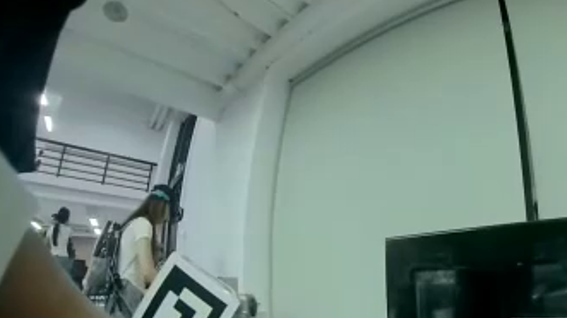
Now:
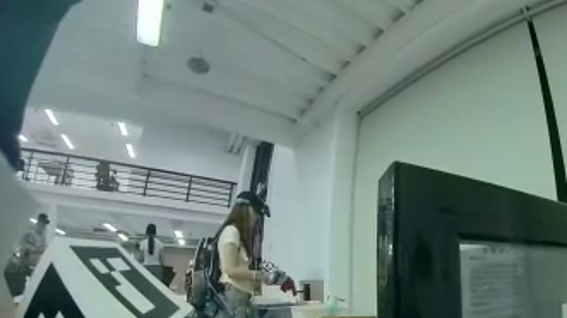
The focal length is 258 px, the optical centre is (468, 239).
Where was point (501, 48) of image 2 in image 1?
[462, 19]
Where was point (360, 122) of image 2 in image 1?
[291, 92]
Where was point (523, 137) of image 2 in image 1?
[483, 116]
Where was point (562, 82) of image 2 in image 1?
[532, 60]
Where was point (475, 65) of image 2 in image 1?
[432, 35]
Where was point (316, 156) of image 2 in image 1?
[236, 131]
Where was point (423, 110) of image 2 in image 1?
[366, 80]
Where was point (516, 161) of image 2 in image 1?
[475, 145]
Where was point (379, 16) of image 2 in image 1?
out of view
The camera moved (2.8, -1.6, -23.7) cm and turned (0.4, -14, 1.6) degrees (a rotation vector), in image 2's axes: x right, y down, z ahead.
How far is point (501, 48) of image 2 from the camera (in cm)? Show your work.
Match in image 1: (462, 19)
Lens distortion: too large to triangulate
Estimated depth ≈ 138.2 cm
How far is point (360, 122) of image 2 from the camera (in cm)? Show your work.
Match in image 1: (291, 92)
Lens distortion: too large to triangulate
Estimated depth ≈ 217.0 cm
